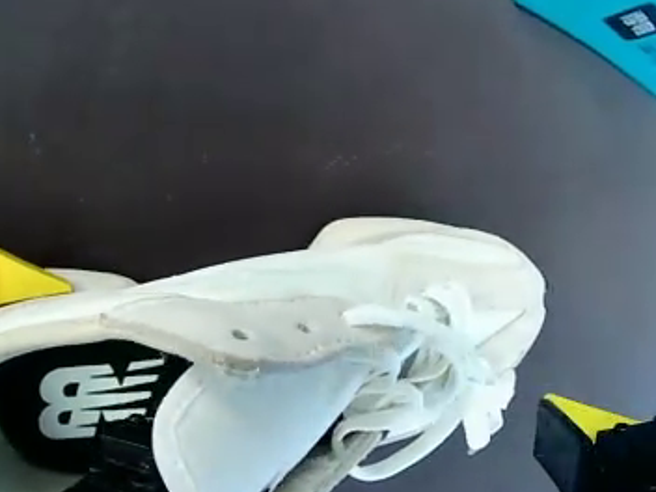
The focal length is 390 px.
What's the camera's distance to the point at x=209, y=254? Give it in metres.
0.177
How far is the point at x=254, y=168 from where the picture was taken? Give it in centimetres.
18.5
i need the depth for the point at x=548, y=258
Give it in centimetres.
26.2
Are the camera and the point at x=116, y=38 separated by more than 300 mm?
No
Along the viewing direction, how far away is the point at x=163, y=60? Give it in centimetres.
16.7
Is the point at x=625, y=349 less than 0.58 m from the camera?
Yes
